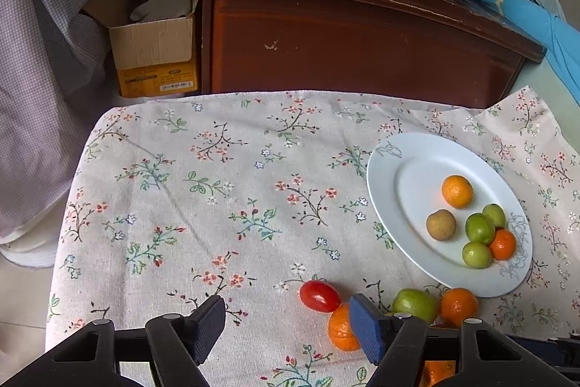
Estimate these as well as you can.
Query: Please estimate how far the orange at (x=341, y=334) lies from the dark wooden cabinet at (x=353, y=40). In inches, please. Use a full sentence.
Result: The distance separating the orange and the dark wooden cabinet is roughly 11.9 in.
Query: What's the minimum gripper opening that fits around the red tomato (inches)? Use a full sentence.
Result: Measured across, the red tomato comes to 0.8 in.
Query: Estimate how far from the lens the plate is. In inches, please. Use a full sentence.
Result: The plate has a depth from the camera of 12.0 in.
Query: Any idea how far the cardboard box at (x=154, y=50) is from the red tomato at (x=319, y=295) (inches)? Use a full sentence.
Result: A straight line from the cardboard box to the red tomato would be 16.0 in long.
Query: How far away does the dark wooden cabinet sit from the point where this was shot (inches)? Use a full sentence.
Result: The camera is separated from the dark wooden cabinet by 12.4 in.
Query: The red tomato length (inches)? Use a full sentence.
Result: In real life, the red tomato is about 1.2 in long.
